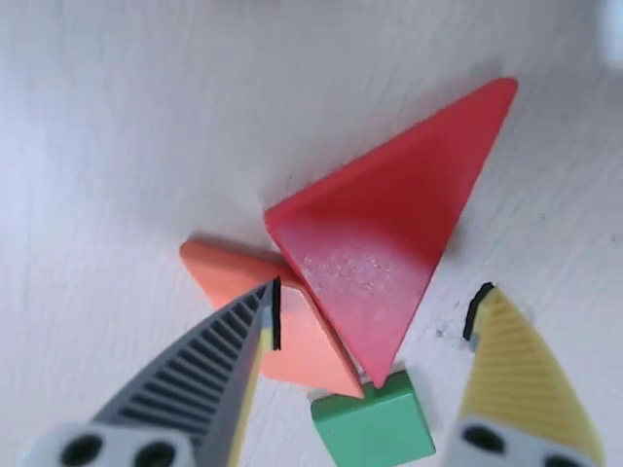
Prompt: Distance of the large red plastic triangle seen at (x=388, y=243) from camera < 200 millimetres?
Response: yes

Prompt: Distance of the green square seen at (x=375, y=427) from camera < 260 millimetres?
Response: yes

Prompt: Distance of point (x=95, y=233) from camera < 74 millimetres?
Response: no

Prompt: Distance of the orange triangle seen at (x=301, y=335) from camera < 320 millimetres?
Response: yes

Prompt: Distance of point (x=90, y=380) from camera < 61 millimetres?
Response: no

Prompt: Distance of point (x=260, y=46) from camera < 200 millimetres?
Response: yes

